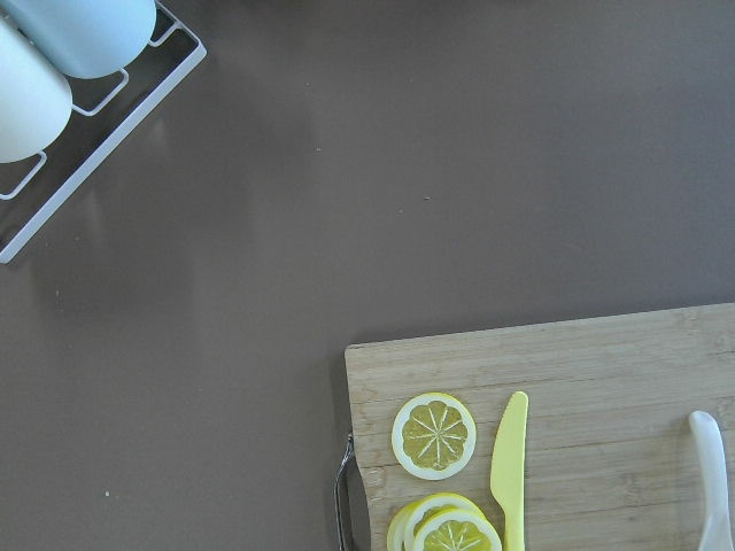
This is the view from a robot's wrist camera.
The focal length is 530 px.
Guess how far the board near 596,380 is from the lens.
=> 14.7 in
Guess how far the spoon near 712,471 is from the lens.
=> 13.9 in
Guess how far point 52,336 is from the lens.
=> 15.7 in
Guess how far point 487,491 is from the lens.
=> 14.4 in
